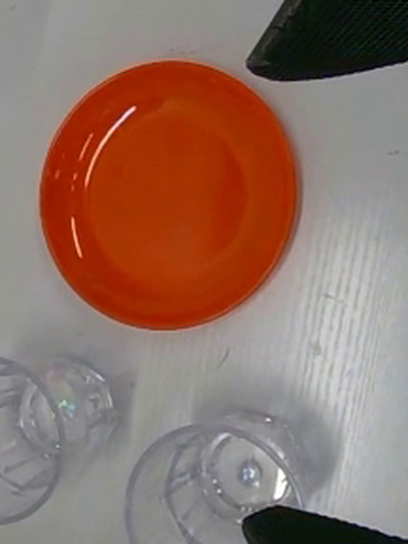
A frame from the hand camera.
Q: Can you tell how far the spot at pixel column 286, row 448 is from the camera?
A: 0.400m
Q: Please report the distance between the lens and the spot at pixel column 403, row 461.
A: 0.395m
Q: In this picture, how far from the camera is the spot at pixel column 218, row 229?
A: 0.419m
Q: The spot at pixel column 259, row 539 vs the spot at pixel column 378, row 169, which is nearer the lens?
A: the spot at pixel column 259, row 539
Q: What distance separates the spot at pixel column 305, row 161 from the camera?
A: 0.410m
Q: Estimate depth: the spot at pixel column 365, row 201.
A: 0.401m
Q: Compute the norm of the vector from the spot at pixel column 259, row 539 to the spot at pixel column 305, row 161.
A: 0.299m
